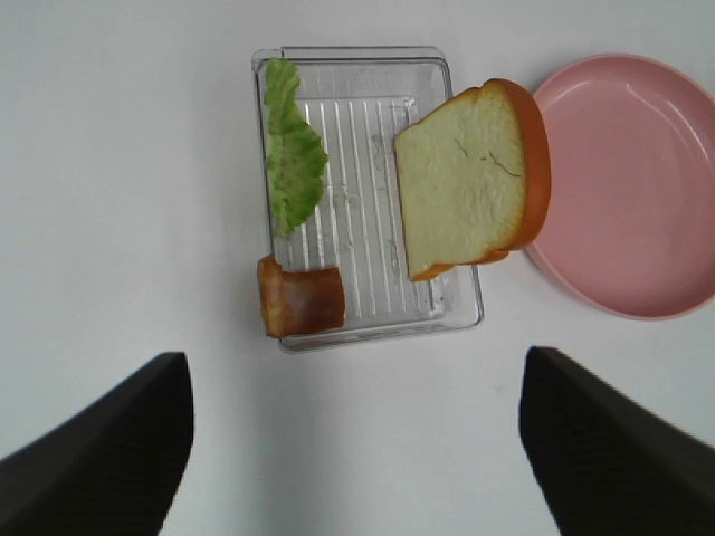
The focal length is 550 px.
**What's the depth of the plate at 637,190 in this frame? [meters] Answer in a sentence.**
The depth of the plate at 637,190 is 0.445 m.

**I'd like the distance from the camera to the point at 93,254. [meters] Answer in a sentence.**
The point at 93,254 appears at a camera distance of 0.356 m.

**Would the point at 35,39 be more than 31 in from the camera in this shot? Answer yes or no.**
No.

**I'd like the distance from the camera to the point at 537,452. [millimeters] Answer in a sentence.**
Measured from the camera, the point at 537,452 is 112 mm away.

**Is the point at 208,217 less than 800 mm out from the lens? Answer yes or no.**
Yes.

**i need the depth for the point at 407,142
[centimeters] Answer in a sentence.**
The point at 407,142 has a depth from the camera of 39.2 cm.

